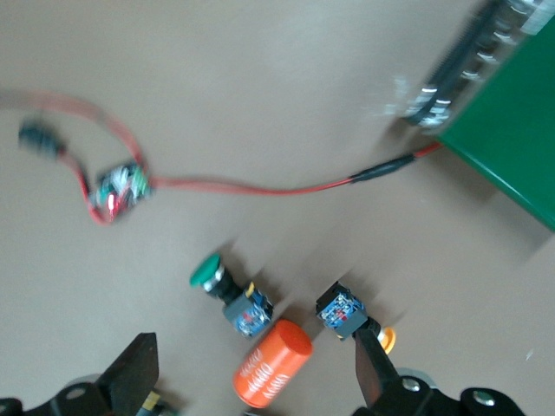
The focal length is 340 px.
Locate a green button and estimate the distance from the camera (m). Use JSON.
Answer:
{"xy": [221, 282], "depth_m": 0.321}

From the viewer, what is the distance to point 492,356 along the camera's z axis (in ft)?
1.149

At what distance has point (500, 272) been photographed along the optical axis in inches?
12.81

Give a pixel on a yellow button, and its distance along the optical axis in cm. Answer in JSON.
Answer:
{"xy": [351, 314], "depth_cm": 31.7}

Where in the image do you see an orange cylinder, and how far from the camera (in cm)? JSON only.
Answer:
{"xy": [273, 363], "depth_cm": 32.4}

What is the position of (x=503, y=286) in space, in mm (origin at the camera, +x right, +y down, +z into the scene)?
(220, 74, 329)

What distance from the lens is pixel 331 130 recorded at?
0.986 feet

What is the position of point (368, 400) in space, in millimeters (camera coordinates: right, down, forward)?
(33, 71, 125)

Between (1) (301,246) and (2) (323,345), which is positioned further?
(2) (323,345)

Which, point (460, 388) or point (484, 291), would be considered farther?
point (460, 388)

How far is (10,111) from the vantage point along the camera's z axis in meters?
0.314

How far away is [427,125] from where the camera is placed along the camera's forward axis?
235mm

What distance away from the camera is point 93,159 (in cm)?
32.1

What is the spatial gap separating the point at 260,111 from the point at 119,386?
242 millimetres

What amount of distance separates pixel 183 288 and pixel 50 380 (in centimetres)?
21.1

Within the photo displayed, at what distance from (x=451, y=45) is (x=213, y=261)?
0.917 ft

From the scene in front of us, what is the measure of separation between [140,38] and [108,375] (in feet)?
0.915

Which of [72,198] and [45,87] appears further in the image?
[72,198]

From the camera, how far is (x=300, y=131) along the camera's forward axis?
0.303m

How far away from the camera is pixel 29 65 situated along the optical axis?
30.2 centimetres
